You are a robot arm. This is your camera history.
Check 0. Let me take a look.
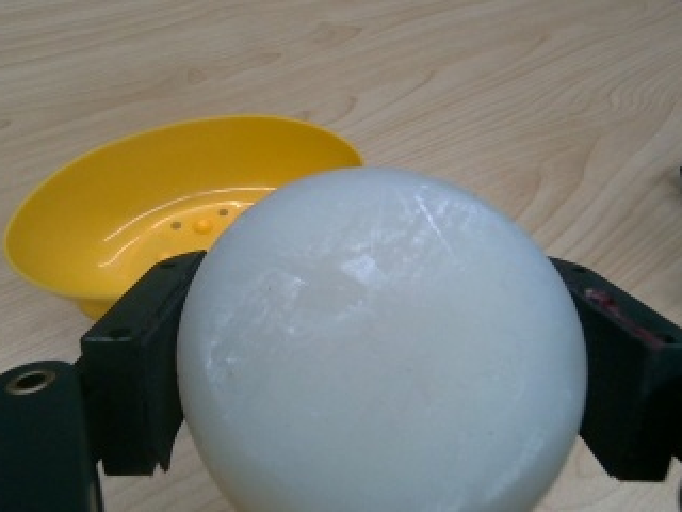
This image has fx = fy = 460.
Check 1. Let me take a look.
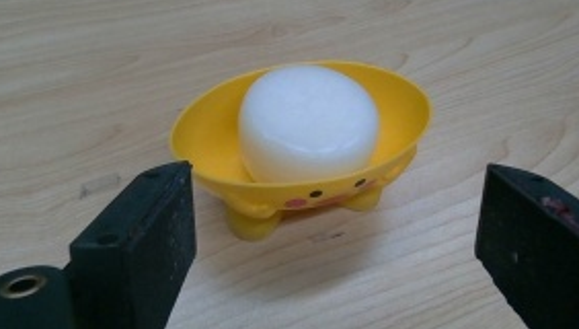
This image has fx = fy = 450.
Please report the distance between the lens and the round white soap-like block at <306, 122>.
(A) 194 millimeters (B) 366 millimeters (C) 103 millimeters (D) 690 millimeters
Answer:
(A)
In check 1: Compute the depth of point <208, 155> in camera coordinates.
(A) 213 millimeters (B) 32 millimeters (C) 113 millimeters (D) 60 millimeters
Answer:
(A)
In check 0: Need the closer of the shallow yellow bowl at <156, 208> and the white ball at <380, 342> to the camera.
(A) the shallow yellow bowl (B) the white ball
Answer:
(B)
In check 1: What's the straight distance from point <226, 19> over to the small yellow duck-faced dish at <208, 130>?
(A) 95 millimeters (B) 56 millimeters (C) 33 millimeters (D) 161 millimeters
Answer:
(D)
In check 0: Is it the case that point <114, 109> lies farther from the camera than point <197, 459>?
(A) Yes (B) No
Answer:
(A)
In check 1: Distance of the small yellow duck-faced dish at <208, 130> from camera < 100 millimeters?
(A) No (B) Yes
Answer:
(A)
